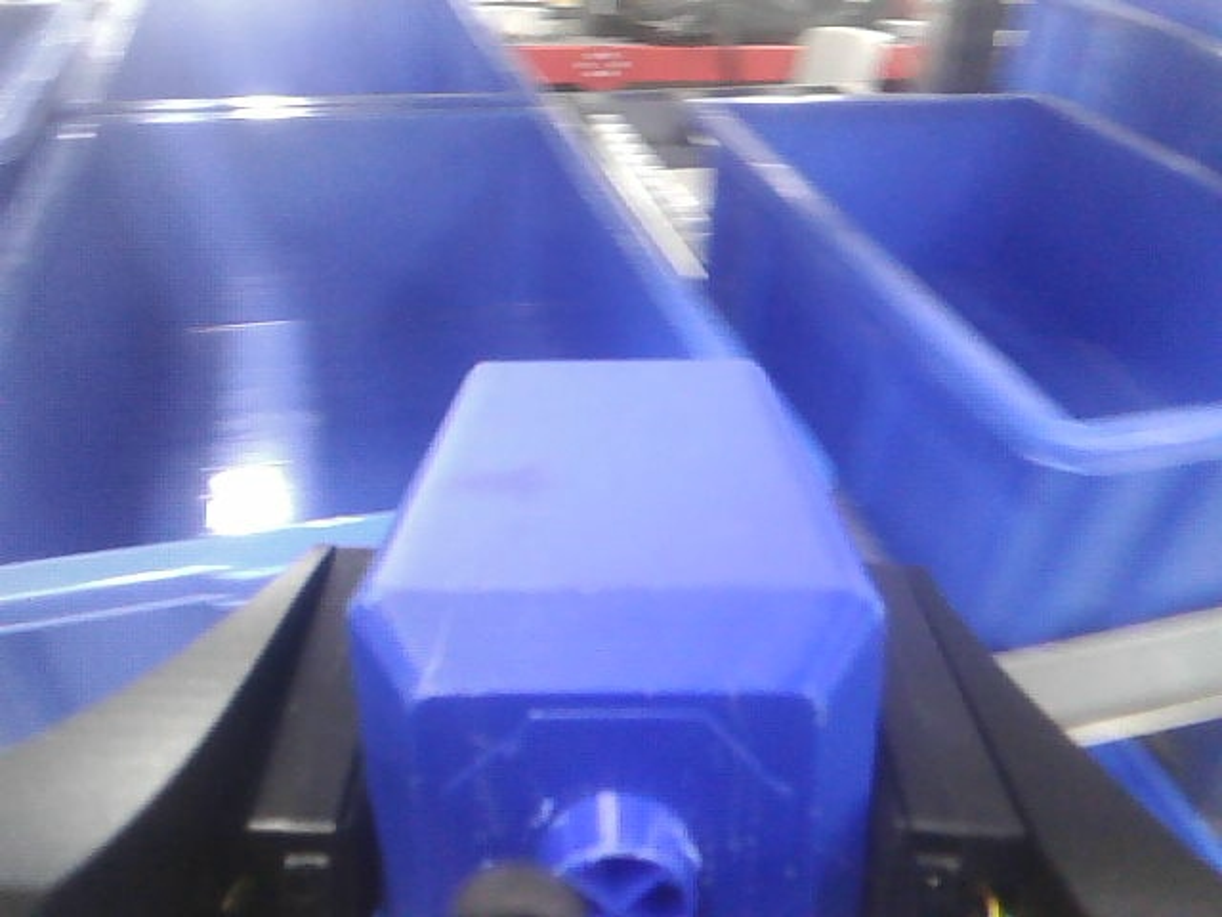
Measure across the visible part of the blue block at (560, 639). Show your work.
True size ≈ 4.1 cm
Endpoints: (354, 639), (879, 639)
Size in pixels = 879 - 354 = 525 px
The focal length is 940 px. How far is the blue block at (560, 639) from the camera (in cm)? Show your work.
Distance = focal length * true size / size in pixels = 940 * 4.1 / 525 = 7.3 cm
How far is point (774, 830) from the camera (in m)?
0.074
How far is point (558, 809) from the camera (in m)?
0.074
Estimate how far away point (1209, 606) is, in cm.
54.1
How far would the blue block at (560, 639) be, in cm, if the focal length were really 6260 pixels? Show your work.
Distance = focal length * true size / size in pixels = 6260 * 4.1 / 525 = 48.9 cm
